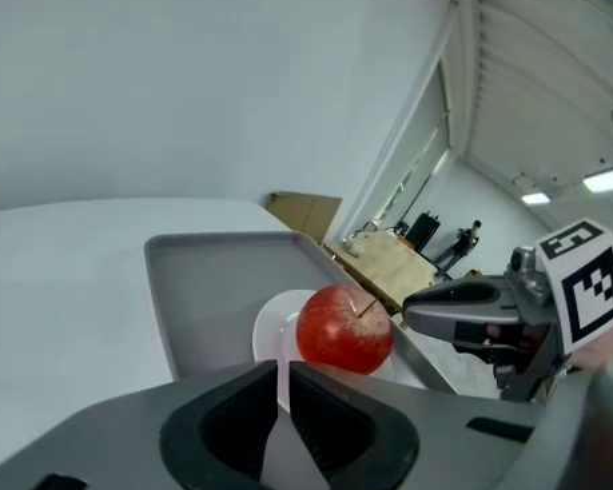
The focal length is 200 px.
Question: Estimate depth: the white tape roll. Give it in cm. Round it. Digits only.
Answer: not in frame

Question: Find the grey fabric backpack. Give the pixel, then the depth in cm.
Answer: no grey fabric backpack in view

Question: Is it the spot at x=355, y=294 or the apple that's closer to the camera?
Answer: apple

